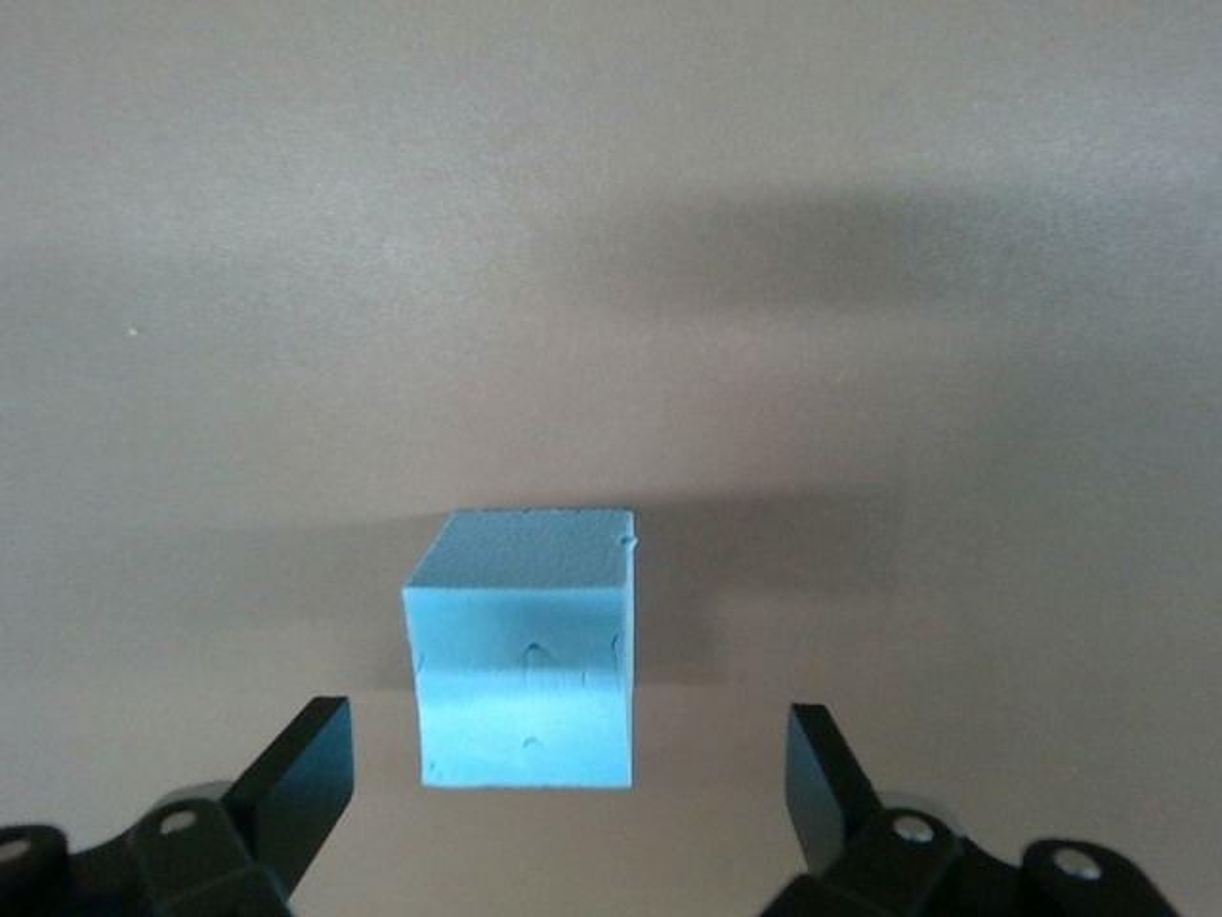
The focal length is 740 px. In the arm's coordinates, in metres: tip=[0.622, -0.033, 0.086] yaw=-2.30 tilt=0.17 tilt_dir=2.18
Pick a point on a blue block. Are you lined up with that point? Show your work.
Blue block: pixel (524, 648)
Spot straight below the gripper: (581, 679)
Error right in the image ≈ -0.015 m
Error up in the image ≈ 0.009 m
Image right, in the arm's axes = (cos(yaw), sin(yaw)) = (cos(-2.30), sin(-2.30)) = (-0.666, -0.746)
Image up, in the arm's axes = (-sin(yaw), cos(yaw)) = (0.746, -0.666)
Move = error right * image right + error up * image up = -0.015 * (-0.666, -0.746) + 0.009 * (0.746, -0.666) = (0.017, 0.005) m
Target = tip + move = (0.622, -0.033) + (0.017, 0.005) = (0.639, -0.028) m
Length of the move = sqrt(0.017^2 + 0.005^2) = 0.018 m
Lined up (within 0.02 m)? 0.018 < 0.02, so yes
